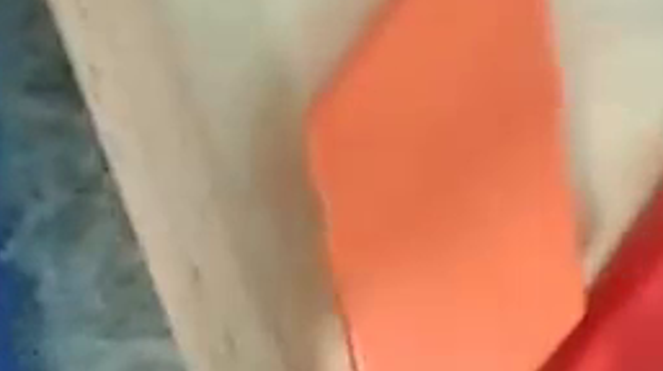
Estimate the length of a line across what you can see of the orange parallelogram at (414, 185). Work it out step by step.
True span ≈ 2.6 cm
Endpoints: (318, 196), (569, 169)
Span in pixels = √((569 - 318)² + (196 - 169)²) = 252 px
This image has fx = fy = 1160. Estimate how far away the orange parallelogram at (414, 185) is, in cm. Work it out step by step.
Distance from the camera = focal length × true span / span in pixels = 1160 × 2.6 / 252 = 12.0 cm
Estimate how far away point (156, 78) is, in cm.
11.2
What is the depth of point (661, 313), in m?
0.122
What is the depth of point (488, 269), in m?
0.121
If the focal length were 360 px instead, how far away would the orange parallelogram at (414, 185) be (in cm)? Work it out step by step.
Distance from the camera = focal length × true span / span in pixels = 360 × 2.6 / 252 = 3.7 cm
